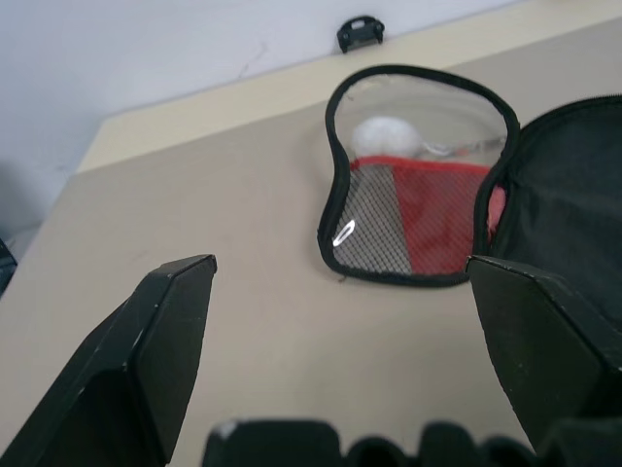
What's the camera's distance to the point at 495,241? 26.0 centimetres
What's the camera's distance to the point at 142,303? 6.9 centimetres
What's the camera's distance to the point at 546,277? 7.6 centimetres
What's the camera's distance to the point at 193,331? 8.4 centimetres
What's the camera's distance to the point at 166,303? 6.9 centimetres
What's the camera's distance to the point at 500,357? 8.7 centimetres
